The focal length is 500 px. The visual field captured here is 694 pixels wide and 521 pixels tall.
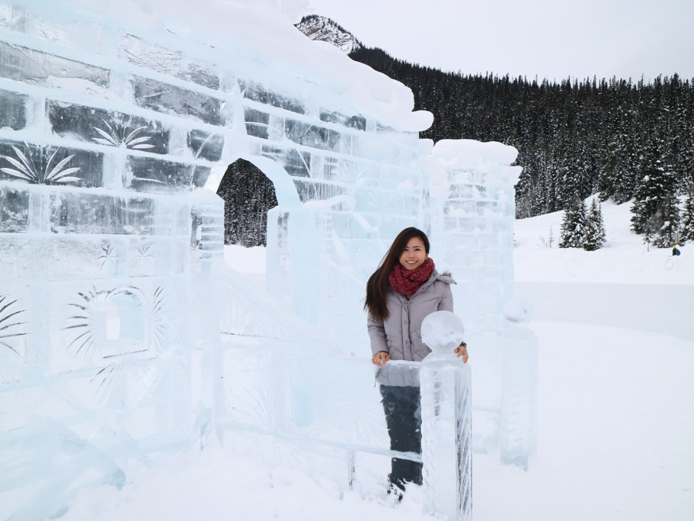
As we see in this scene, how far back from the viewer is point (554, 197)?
4308cm

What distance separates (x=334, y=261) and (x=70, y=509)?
269cm

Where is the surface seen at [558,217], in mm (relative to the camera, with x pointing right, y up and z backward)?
(16417, 3363, -38294)

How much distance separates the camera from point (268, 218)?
181 inches

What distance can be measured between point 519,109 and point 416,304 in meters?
58.0

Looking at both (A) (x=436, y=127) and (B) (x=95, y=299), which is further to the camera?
(A) (x=436, y=127)

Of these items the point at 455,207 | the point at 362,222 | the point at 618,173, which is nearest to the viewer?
the point at 362,222

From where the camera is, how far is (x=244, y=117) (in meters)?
3.59

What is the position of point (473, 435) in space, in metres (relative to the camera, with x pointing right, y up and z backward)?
(1.01, -1.39, -3.93)

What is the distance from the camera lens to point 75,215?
9.12 ft

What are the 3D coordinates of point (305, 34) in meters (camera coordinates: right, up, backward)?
(-0.34, 1.84, -4.06)

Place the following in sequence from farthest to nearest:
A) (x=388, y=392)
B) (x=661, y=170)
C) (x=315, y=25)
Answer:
(x=661, y=170) → (x=315, y=25) → (x=388, y=392)

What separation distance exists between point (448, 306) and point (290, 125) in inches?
83.6

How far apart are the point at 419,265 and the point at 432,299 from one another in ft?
0.67

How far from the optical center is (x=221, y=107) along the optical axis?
3451mm

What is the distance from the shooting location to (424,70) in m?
60.5

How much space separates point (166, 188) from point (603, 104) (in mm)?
61183

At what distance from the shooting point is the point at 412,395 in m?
2.62

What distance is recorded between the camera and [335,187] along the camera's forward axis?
4588 mm

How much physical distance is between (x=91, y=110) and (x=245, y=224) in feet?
112

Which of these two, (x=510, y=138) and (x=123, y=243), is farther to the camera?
(x=510, y=138)

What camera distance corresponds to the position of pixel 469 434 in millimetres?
2470

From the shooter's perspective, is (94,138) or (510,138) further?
(510,138)
